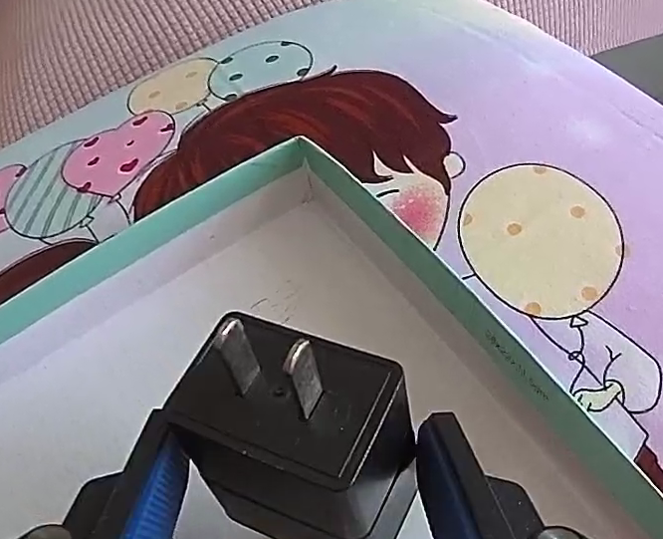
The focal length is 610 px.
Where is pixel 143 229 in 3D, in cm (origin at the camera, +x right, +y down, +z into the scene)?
(-6.6, -1.4, 20.8)

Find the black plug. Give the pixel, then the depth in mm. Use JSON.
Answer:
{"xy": [296, 439], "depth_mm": 97}

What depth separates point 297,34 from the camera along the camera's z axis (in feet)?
1.097

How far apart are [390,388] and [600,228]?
0.138m

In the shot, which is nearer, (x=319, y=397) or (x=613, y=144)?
(x=319, y=397)

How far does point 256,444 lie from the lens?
0.097 m

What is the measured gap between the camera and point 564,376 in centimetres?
17.4

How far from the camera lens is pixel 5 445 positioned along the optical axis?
0.192 meters

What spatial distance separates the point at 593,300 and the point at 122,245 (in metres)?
0.161

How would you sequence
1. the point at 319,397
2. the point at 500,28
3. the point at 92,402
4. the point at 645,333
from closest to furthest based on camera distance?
the point at 319,397 → the point at 645,333 → the point at 92,402 → the point at 500,28

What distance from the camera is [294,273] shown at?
0.219m

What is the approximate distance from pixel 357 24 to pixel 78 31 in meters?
0.234

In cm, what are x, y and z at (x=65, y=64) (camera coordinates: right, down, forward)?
(-19.6, -15.2, 40.5)

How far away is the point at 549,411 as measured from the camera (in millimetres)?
154

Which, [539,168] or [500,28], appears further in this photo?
[500,28]

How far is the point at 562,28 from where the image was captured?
0.504 metres

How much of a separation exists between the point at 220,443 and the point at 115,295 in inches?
5.27

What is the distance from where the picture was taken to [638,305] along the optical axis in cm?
18.2
